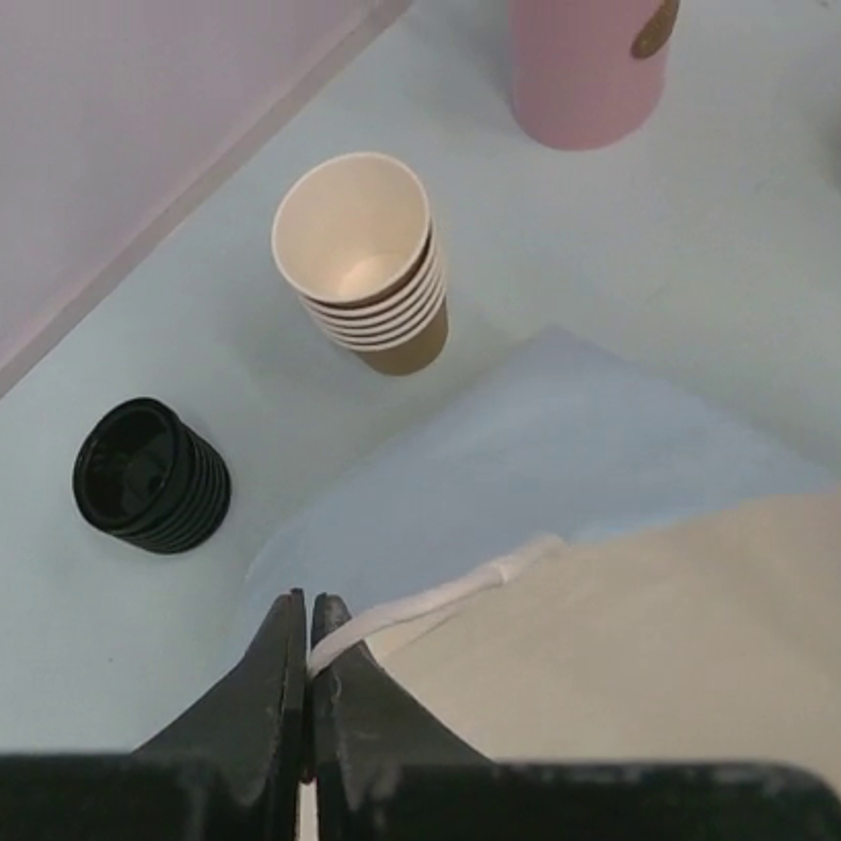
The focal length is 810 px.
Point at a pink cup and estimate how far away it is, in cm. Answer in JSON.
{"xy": [587, 56], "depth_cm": 48.3}
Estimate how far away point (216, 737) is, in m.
0.08
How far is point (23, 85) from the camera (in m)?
0.52
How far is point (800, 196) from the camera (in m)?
0.51
